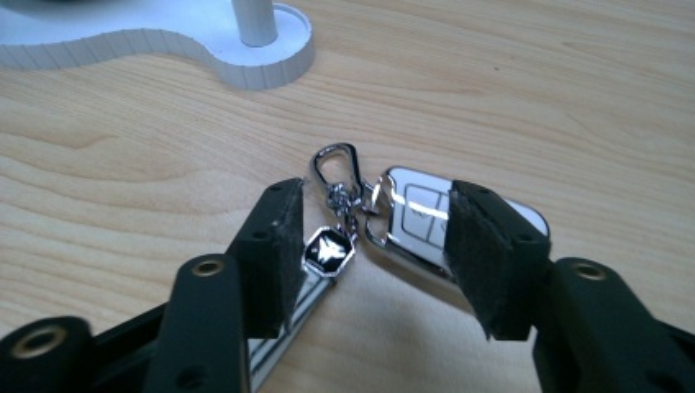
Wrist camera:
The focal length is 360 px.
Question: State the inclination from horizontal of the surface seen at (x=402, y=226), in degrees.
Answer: 19

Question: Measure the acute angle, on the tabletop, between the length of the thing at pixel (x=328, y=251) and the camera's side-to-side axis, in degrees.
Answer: 89

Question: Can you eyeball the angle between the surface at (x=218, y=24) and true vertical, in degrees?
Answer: 89

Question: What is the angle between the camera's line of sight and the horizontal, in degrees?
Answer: 58

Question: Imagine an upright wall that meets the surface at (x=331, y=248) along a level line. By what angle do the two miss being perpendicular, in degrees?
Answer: 6

